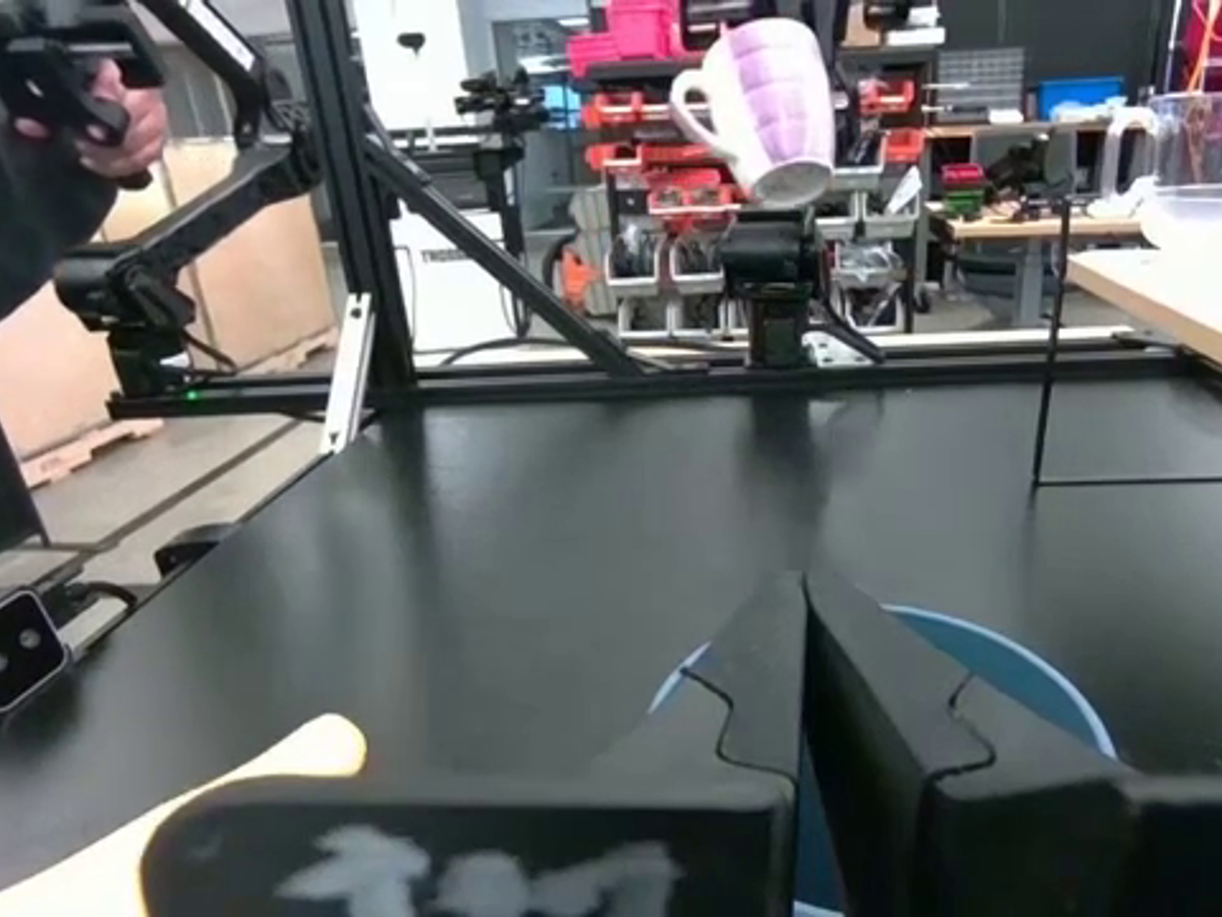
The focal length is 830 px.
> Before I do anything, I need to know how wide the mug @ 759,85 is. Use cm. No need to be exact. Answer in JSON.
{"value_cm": 12}
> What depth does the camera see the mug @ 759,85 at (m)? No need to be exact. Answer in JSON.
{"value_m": 0.56}
